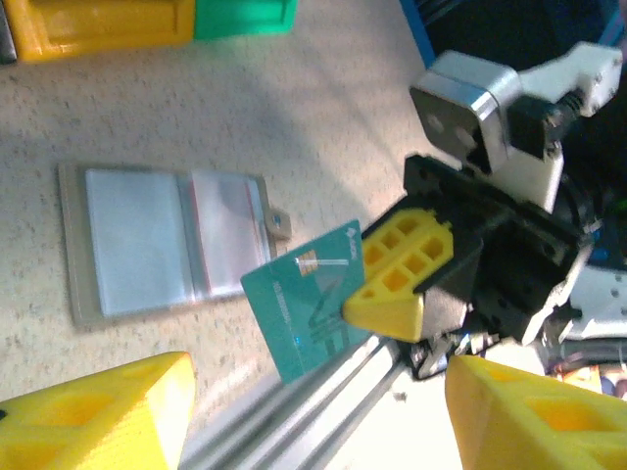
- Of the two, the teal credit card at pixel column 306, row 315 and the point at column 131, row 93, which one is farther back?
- the point at column 131, row 93
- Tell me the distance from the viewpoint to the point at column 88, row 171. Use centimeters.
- ~24.7 cm
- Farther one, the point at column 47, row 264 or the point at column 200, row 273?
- the point at column 200, row 273
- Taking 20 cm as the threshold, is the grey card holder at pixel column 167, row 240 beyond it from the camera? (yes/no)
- yes
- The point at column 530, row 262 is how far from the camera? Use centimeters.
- ~18.4 cm
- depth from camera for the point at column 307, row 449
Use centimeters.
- ~31.5 cm
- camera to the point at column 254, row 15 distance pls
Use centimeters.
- ~32.9 cm
